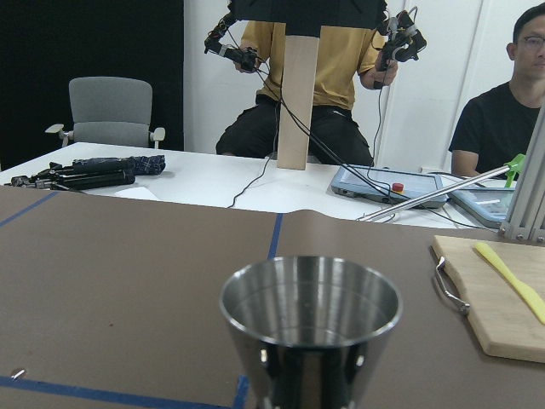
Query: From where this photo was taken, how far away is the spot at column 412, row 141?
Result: about 8.2ft
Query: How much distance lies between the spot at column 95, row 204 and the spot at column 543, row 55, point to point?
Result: about 4.9ft
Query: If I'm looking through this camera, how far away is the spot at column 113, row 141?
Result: about 7.3ft
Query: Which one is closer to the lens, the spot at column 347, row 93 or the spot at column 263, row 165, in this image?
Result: the spot at column 263, row 165
